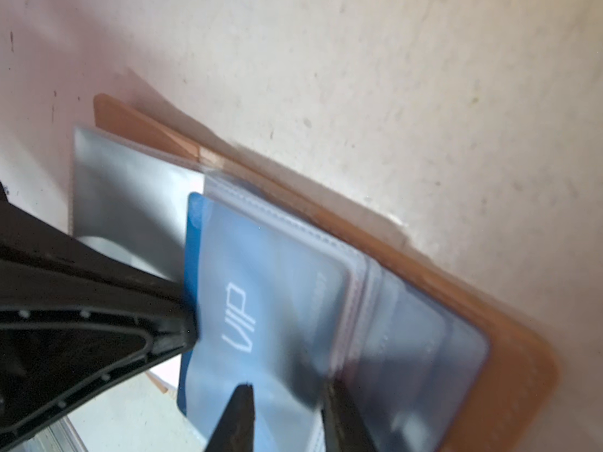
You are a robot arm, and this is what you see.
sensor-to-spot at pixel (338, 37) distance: 7.8 cm
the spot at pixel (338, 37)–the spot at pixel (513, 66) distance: 3.5 cm
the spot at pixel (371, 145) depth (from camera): 8.1 cm
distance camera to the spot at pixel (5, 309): 10.0 cm
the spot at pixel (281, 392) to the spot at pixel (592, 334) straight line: 7.5 cm
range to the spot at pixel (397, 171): 8.0 cm
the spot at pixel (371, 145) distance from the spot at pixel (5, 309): 10.6 cm
